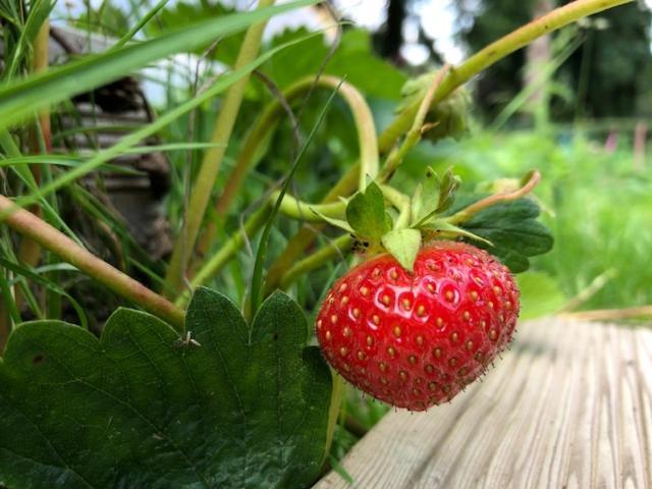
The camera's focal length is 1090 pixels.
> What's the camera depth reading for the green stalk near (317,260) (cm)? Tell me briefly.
About 22.4cm from the camera.
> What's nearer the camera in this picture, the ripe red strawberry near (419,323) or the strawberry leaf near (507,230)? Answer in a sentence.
The ripe red strawberry is nearer the lens.
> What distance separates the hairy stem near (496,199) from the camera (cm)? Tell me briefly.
Approximately 20.0cm.
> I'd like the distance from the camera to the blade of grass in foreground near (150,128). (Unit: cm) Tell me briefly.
Somewhere near 14.8cm.
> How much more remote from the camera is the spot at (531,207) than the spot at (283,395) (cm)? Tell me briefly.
3.2cm behind.
